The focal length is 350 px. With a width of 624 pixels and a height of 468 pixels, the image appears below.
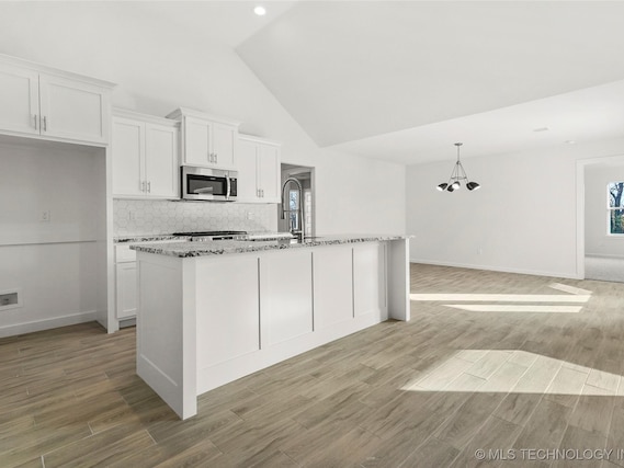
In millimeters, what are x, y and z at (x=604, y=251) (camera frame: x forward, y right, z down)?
(9303, 8121, 486)

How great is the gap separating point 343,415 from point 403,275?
1991mm

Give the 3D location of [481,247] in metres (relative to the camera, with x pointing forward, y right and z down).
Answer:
(7.58, 3.79, 0.29)

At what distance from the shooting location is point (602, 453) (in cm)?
157

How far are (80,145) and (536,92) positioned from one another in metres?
4.95

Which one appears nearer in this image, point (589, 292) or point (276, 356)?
point (276, 356)

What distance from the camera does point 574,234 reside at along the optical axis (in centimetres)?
621

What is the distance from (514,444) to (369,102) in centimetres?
471

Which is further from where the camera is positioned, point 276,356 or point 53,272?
point 53,272

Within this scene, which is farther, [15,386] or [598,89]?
[598,89]

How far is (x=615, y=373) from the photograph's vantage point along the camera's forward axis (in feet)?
7.84

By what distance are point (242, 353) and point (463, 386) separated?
1.50 m

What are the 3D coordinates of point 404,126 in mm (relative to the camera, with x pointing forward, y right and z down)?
(5367, 1446, -1681)

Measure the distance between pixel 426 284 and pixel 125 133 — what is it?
4893 mm

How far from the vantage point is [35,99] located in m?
3.18

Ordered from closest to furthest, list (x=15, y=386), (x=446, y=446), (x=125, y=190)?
(x=446, y=446), (x=15, y=386), (x=125, y=190)

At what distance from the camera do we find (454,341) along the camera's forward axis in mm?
3090

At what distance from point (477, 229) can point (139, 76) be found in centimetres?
697

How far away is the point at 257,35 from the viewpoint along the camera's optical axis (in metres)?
5.05

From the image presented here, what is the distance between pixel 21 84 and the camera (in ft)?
10.2

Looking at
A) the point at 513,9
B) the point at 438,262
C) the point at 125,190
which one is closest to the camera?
the point at 513,9

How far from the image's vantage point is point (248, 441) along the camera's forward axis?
5.77ft

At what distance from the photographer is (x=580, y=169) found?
6114mm
